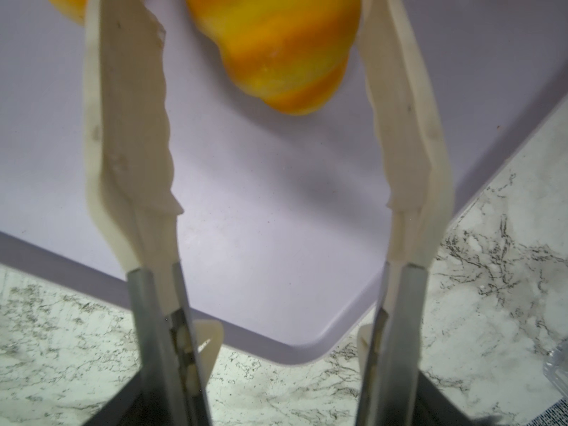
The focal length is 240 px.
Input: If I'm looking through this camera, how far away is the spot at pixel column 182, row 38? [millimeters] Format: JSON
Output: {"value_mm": 105}
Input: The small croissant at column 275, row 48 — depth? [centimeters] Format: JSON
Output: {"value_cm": 8.3}
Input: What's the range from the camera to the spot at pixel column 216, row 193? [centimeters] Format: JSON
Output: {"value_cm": 13.9}
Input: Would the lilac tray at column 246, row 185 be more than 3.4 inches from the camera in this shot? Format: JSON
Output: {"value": true}
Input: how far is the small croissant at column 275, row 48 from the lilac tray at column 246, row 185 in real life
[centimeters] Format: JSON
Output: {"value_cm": 7.1}
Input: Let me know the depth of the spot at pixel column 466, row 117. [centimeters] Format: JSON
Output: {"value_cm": 13.9}
